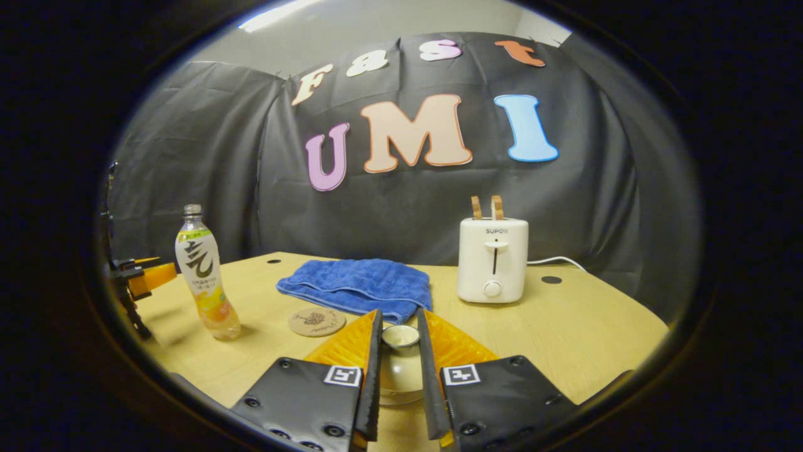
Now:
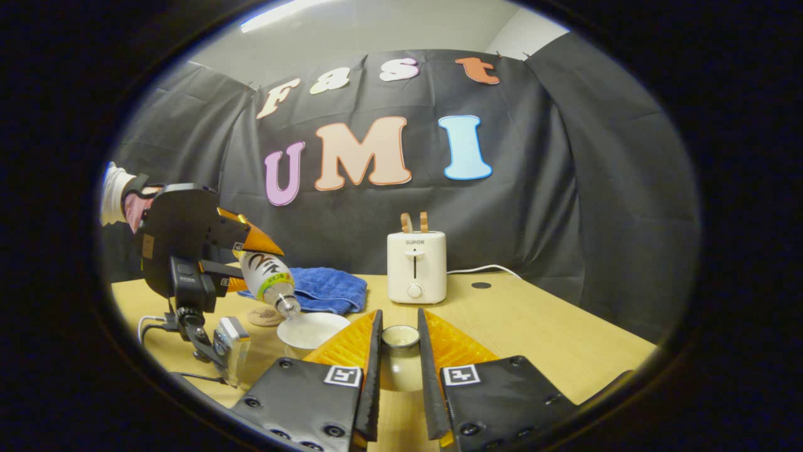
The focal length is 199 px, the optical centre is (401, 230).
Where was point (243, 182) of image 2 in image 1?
[284, 169]
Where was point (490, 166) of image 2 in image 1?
[555, 147]
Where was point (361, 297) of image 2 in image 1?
[427, 296]
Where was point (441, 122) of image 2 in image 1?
[498, 100]
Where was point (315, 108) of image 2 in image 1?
[355, 89]
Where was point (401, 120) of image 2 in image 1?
[455, 98]
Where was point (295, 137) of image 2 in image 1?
[337, 119]
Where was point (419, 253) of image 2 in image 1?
[502, 244]
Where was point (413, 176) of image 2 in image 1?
[474, 157]
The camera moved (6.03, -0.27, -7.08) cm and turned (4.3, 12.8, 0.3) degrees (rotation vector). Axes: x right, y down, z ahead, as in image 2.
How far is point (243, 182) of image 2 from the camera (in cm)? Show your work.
Same point in image 1: (284, 169)
Lens distortion: too large to triangulate
Depth by eye: about 82.6 cm
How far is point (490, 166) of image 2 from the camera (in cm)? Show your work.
Same point in image 1: (555, 147)
Lens distortion: too large to triangulate
Depth by eye: about 70.1 cm
